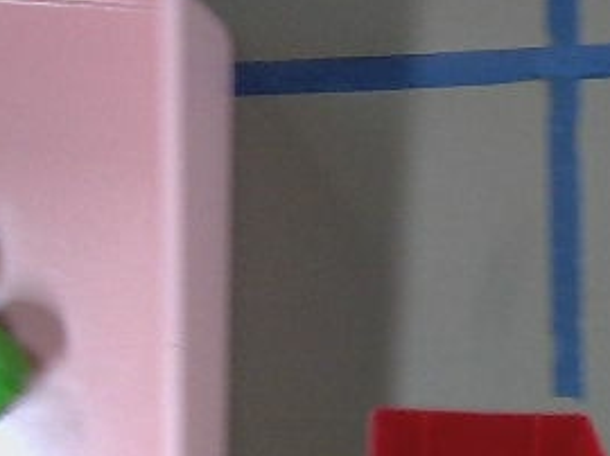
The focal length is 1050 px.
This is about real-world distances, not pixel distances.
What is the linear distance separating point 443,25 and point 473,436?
7.37 inches

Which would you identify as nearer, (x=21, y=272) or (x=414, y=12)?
(x=414, y=12)

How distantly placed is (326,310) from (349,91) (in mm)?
67

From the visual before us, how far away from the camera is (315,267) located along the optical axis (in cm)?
32.8

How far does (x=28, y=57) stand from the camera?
327 mm

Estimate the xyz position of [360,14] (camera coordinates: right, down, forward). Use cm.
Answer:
(1.7, -6.2, 31.6)

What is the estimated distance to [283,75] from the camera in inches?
12.62

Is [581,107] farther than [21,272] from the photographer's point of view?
No

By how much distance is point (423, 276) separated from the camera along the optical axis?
324 millimetres

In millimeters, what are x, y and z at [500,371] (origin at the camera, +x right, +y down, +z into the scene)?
(62, 45, 326)

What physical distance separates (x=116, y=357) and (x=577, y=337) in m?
0.15

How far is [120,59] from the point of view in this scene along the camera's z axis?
32.4 cm

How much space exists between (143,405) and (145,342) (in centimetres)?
2.1

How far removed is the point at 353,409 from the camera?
333 mm

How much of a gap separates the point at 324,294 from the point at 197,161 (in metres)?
0.08

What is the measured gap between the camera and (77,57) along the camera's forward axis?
1.067 feet

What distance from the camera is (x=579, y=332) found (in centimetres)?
32.1

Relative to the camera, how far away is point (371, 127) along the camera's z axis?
0.32 m

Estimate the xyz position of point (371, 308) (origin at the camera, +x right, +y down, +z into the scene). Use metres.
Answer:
(0.021, 0.025, 0.327)

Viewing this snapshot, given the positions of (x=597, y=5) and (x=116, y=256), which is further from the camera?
(x=116, y=256)
